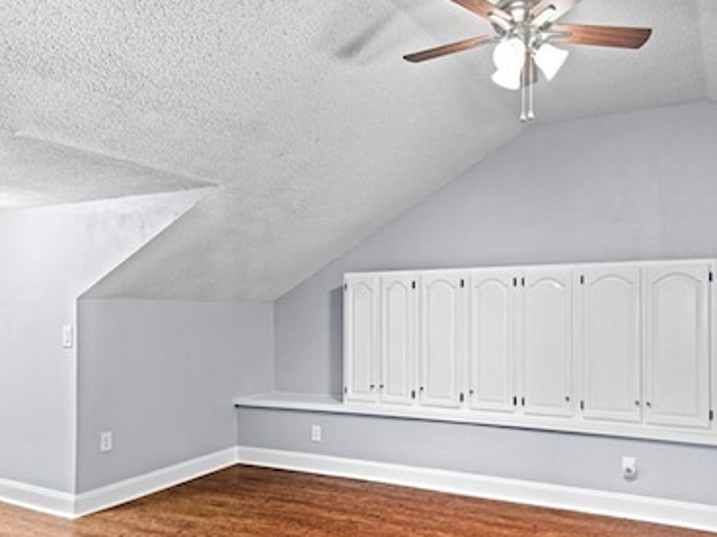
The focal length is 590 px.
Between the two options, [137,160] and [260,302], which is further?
[260,302]

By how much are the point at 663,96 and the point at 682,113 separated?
10.2 inches

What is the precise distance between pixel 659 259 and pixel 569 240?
2.16 feet

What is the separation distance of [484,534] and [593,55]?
280 centimetres

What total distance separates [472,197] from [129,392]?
2890 mm

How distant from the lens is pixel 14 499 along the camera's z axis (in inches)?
172

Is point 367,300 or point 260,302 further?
point 260,302

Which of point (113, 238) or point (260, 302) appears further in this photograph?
point (260, 302)

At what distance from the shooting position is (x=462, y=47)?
2390 millimetres

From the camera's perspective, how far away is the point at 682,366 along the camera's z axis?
330 cm

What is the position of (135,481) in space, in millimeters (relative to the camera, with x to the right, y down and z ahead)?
(-1537, 1514, 4347)

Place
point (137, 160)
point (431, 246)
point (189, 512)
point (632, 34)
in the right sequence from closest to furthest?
1. point (632, 34)
2. point (137, 160)
3. point (189, 512)
4. point (431, 246)

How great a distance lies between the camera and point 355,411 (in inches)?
180

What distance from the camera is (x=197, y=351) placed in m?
4.90

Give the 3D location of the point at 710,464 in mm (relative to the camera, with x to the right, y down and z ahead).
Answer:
(2115, 1177, 3209)

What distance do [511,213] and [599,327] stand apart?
123cm

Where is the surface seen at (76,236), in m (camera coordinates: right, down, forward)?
(-1.81, -0.19, 4.25)

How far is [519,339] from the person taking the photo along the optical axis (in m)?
3.90

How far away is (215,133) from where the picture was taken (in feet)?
10.6

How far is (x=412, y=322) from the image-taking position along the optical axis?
172 inches

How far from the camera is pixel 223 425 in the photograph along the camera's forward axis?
201 inches

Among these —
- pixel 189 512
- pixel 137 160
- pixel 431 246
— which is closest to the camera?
pixel 137 160

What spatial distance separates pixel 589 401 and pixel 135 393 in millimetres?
3161
